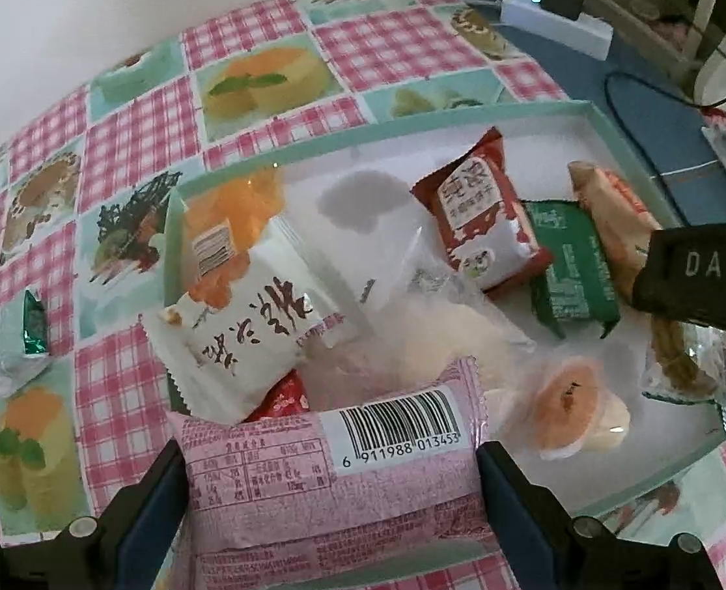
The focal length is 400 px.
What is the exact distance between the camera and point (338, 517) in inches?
3.42

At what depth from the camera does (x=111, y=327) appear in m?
0.23

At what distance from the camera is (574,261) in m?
0.18

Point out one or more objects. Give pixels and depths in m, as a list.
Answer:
- green packet (574, 269): 0.180 m
- small green-foil packet (27, 325): 0.208 m
- pink snack packet (327, 491): 0.089 m
- red packet (483, 217): 0.183 m
- white packet (242, 335): 0.153 m

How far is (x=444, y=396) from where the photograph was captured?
0.11m

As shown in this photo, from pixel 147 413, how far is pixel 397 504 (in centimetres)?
17.2

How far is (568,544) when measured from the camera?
0.202ft

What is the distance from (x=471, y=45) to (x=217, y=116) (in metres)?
0.23

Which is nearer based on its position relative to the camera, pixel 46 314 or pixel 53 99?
pixel 46 314

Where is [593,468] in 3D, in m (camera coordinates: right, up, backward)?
(0.118, -0.083, -0.163)

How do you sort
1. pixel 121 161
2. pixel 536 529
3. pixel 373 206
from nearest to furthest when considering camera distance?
pixel 536 529, pixel 373 206, pixel 121 161

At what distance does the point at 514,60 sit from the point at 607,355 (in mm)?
264

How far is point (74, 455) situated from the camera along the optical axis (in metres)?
0.19

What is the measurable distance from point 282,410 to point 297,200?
0.454 ft

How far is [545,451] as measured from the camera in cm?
15.9

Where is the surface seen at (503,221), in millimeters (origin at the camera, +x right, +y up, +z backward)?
(65, 35, -175)

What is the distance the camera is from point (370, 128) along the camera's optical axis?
9.08 inches

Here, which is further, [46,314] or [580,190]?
[46,314]
